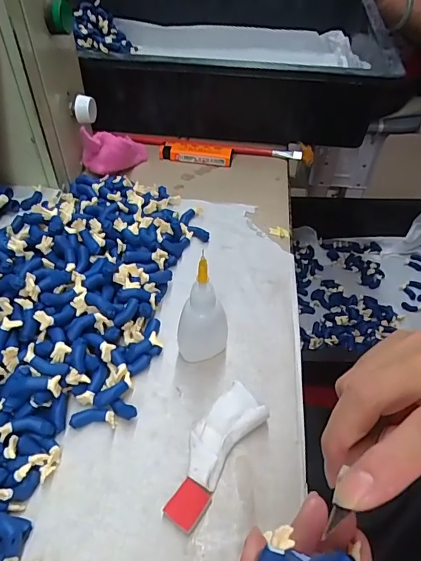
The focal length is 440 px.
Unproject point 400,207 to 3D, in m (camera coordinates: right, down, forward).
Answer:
(0.304, -0.116, 0.698)

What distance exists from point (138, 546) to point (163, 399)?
0.084 m

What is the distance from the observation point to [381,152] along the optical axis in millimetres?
1111

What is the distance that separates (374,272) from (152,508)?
56.5cm

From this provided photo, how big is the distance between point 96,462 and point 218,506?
75mm

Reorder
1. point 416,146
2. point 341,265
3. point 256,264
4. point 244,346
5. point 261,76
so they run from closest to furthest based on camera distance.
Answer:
point 244,346, point 256,264, point 261,76, point 341,265, point 416,146

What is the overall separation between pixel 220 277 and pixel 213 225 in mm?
64

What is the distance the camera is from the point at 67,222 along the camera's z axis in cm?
35.0

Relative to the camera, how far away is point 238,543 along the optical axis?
228 millimetres

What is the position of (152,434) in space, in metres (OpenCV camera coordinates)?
(-0.036, 0.095, 0.269)

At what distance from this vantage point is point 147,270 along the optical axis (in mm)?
337

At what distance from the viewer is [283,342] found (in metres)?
0.317

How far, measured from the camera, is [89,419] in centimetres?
27.0

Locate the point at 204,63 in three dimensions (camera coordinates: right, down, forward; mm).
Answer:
(-7, -217, 437)

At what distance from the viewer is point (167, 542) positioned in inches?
8.99

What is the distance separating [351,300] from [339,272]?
0.064 m

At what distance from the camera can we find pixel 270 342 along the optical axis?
1.040ft

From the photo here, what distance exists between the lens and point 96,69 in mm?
458

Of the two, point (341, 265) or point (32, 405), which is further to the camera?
point (341, 265)

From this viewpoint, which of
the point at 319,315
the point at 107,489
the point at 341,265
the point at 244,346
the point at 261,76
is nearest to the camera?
the point at 107,489

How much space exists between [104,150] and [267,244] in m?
0.189

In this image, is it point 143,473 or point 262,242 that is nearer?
point 143,473

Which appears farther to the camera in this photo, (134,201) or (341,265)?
(341,265)
